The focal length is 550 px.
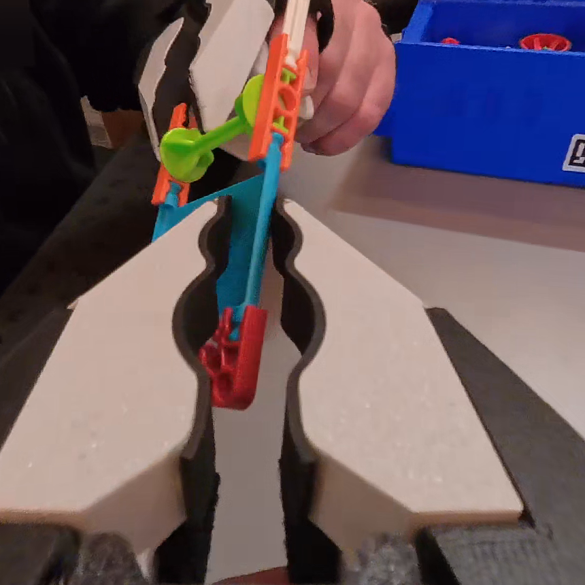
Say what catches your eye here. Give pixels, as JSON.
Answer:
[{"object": "teal panel", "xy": [242, 266]}]

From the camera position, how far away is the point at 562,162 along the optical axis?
1.246 ft

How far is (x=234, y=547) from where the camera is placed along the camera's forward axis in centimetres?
25.1

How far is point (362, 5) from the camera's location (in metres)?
0.269

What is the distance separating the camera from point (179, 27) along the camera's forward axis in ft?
0.746

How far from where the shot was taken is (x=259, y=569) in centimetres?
24.5

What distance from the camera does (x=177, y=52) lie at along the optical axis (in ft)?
0.729

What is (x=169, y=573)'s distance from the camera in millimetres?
241

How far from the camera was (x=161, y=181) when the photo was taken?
0.578ft
